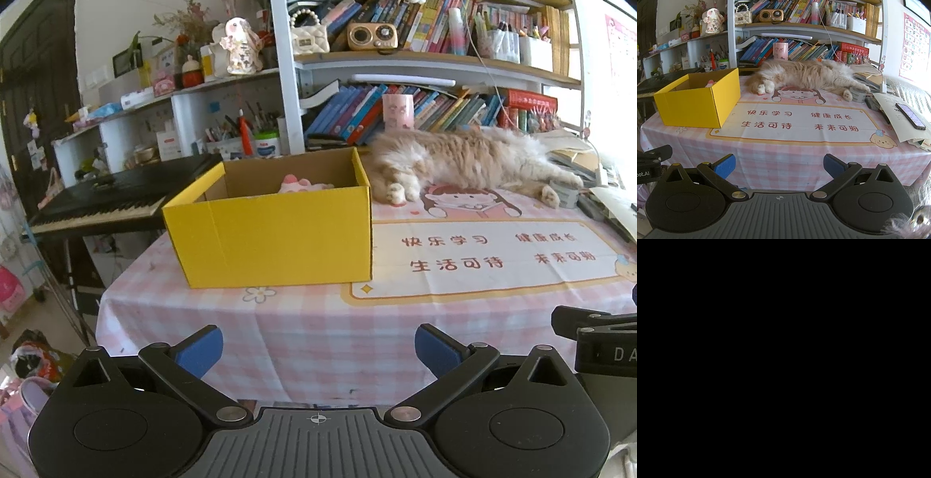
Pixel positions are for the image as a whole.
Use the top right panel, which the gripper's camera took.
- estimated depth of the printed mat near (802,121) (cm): 38.1
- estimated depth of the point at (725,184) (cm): 6.4
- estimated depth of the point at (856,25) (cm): 53.2
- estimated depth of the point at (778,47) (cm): 68.9
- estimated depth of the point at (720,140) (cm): 30.7
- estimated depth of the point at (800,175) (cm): 31.3
